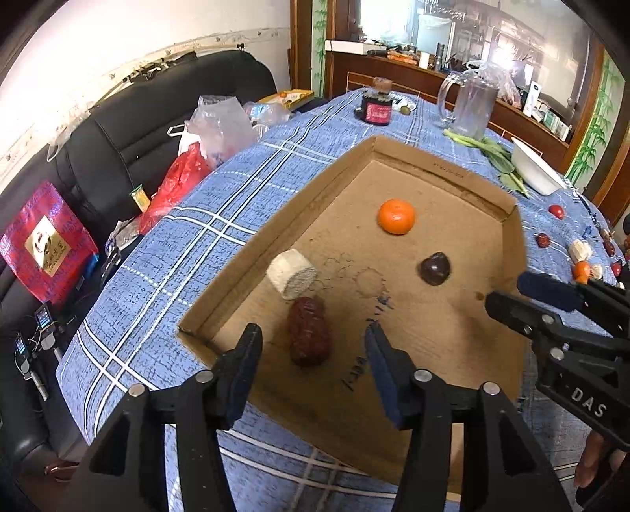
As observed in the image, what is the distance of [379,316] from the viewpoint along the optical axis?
0.166 m

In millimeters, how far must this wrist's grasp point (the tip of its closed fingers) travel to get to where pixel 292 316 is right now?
21

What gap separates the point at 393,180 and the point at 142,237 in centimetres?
72.5

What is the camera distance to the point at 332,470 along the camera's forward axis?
0.349 feet

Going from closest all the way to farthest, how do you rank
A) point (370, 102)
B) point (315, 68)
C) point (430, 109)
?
point (370, 102) < point (430, 109) < point (315, 68)

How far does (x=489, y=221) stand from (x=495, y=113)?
2.709ft

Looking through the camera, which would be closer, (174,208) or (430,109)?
(174,208)

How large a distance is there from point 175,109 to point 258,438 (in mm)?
1074

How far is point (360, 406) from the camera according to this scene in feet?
0.427

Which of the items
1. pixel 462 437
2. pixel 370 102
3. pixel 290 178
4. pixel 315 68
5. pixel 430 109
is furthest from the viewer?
pixel 315 68

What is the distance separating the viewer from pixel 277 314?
16.7cm

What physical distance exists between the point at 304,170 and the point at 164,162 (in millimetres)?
790

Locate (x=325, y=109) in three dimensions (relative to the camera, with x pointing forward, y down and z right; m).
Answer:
(0.387, -0.292, 0.022)

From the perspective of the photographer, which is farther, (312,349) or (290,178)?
(290,178)

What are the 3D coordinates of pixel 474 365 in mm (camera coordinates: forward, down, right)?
(142, 76, 121)

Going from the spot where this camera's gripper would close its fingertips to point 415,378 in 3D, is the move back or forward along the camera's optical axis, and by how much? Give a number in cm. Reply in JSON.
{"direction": "back", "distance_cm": 6.0}

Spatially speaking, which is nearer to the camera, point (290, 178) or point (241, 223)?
point (241, 223)

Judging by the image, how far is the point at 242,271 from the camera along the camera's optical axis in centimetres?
16.2

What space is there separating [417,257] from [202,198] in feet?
0.721

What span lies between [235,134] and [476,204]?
659mm

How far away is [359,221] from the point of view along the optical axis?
0.727 ft

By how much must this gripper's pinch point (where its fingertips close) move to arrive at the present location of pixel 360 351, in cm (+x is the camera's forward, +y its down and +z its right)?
(2.1, 2.2, 3.1)

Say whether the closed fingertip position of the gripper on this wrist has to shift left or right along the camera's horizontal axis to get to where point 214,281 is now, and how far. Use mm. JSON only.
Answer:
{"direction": "left", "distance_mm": 62}

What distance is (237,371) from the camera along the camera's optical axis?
79mm

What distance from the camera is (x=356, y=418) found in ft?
0.412

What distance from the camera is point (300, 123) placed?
344 mm

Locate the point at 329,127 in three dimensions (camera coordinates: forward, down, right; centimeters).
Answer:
(33.7, -21.6, 2.5)
